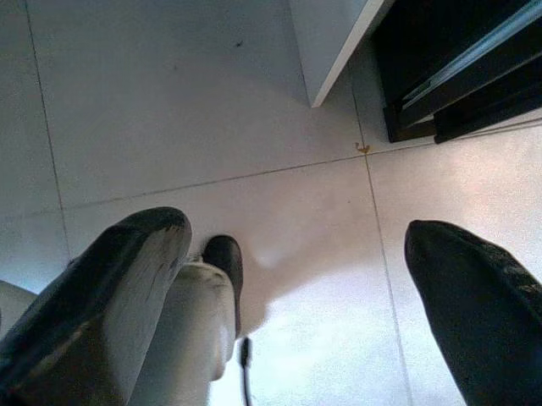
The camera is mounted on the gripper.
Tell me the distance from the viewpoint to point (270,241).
62.2 cm, roughly.
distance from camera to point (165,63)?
Approximately 61.5 cm.
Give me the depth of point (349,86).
I'd estimate 61.8 cm.
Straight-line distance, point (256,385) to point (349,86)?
My estimate is 56.9 cm.
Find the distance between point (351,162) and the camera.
Point (351,162) sits about 62.8 cm away.
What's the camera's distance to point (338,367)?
About 63.9 cm from the camera.
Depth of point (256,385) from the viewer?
Roughly 61.6 cm.
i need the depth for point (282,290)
It's roughly 62.4 cm from the lens.
